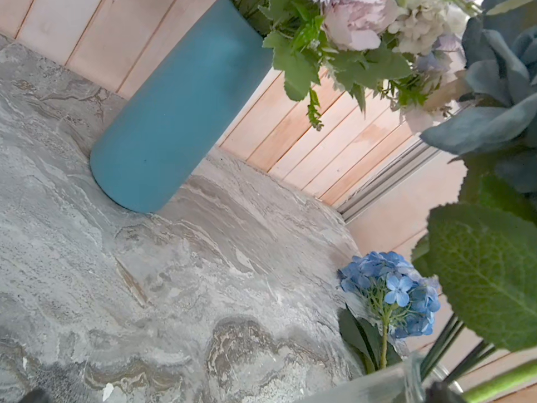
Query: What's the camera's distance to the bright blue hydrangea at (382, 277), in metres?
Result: 0.63 m.
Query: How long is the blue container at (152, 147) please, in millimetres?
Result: 207 mm.
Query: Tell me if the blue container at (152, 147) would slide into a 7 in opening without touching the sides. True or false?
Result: True.
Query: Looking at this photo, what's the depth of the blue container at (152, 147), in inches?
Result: 14 in.
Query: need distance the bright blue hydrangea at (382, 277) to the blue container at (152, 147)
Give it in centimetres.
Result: 45 cm.
